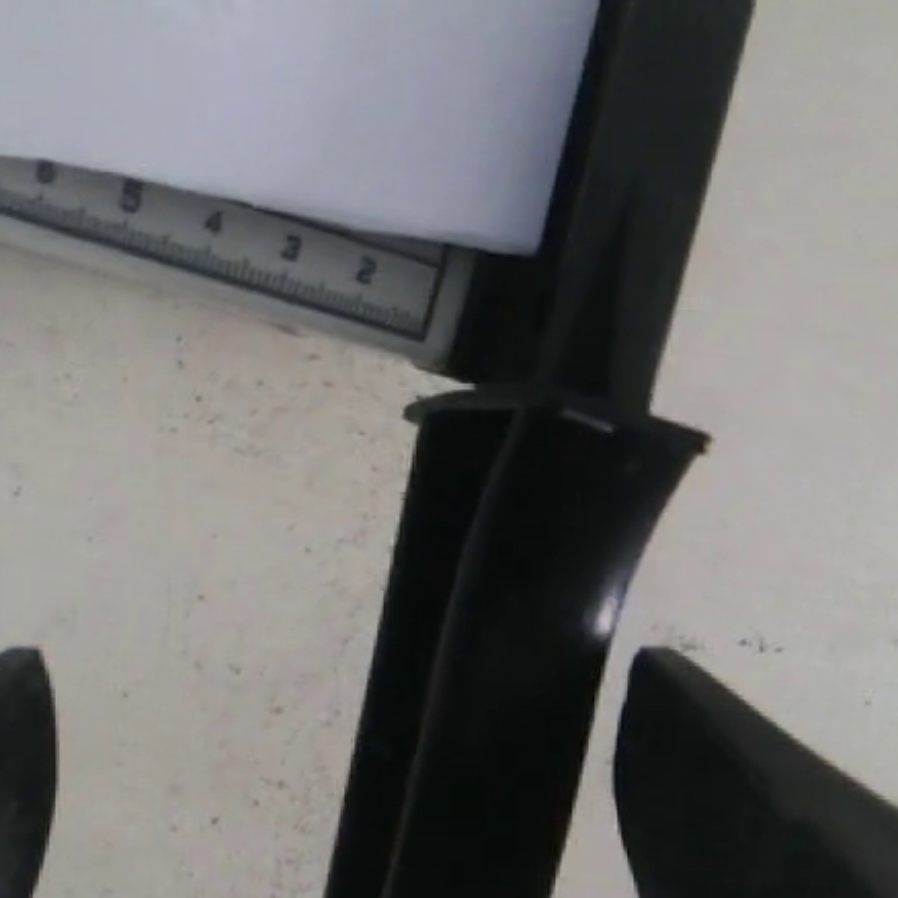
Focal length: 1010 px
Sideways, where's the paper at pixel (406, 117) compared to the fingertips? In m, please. right: 0.008
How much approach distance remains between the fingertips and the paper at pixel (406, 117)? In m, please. 0.028
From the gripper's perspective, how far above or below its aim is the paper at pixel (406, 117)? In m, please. up: 0.066
